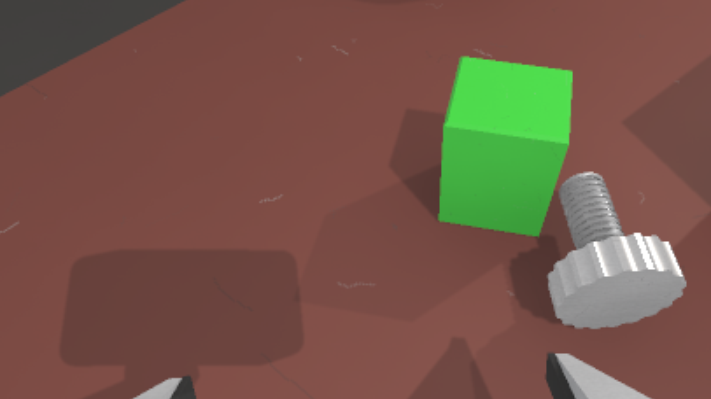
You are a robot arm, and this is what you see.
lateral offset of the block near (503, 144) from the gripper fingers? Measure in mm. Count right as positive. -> +38
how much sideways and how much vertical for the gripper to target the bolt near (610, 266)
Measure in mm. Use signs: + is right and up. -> +64, +11
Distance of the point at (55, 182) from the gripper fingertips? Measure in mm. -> 166
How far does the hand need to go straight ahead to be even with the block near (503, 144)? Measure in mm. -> 57
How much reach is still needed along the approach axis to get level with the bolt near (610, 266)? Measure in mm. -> 30
